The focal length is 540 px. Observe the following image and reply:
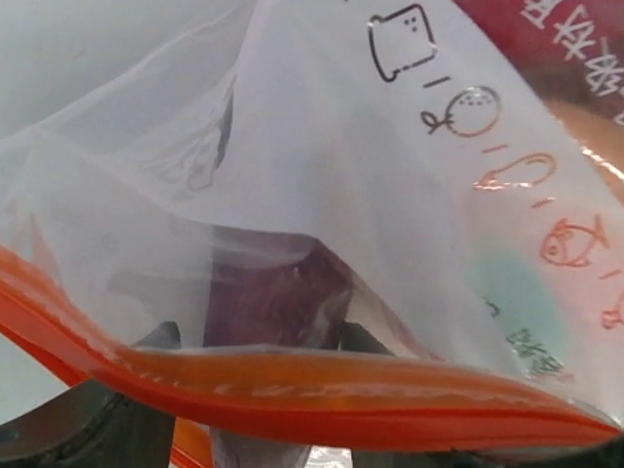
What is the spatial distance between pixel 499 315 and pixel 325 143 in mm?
46

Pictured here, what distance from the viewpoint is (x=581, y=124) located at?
117 millimetres

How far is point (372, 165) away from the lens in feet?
0.339

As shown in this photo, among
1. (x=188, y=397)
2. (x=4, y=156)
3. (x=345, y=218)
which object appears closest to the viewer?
(x=188, y=397)

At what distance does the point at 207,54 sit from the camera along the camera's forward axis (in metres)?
0.162

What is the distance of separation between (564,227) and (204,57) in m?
0.111

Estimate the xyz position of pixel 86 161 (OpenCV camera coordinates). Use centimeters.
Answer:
(-6.3, -2.0, 14.7)

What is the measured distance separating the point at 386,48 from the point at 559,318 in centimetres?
6.0

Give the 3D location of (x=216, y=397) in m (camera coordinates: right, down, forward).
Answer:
(-0.015, 0.026, 0.083)

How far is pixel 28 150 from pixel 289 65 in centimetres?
8.7

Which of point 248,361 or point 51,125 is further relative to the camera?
point 51,125

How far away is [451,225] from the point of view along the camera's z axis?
0.334 ft

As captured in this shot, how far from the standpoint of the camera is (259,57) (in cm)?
10.7

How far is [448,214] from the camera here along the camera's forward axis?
0.102 m

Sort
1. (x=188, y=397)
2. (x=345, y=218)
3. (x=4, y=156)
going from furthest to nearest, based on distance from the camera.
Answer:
(x=4, y=156)
(x=345, y=218)
(x=188, y=397)

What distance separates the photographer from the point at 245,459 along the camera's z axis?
0.111 meters

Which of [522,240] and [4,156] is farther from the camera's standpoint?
[4,156]

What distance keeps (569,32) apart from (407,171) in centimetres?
5.2

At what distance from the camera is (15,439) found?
6.8 centimetres

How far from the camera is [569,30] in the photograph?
4.76 inches

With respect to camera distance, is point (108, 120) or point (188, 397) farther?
point (108, 120)

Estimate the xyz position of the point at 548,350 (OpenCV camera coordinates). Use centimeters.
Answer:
(4.5, 2.2, 10.3)

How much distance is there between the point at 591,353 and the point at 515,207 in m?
0.032
